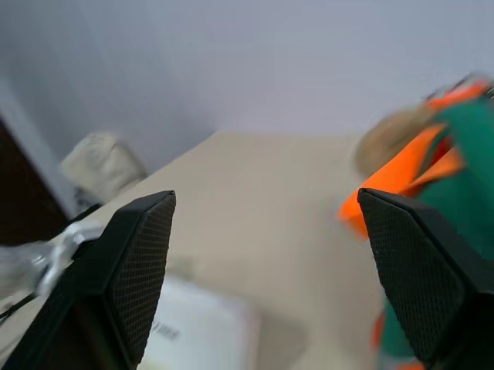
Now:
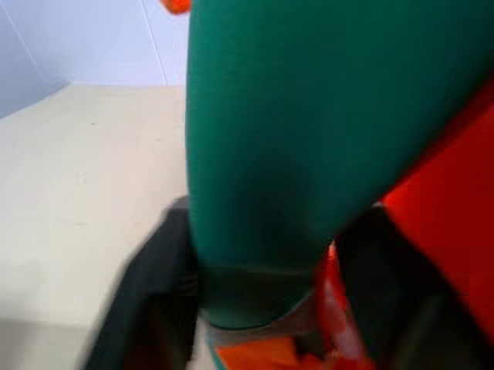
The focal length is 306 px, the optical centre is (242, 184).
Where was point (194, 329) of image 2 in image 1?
on the gripper
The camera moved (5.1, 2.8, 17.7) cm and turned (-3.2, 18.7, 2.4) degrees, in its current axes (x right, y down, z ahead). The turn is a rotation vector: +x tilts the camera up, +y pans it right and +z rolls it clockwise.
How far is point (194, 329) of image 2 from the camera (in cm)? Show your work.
Match in image 1: it moves with the camera, so can't triangulate
Estimated depth: about 6.9 cm
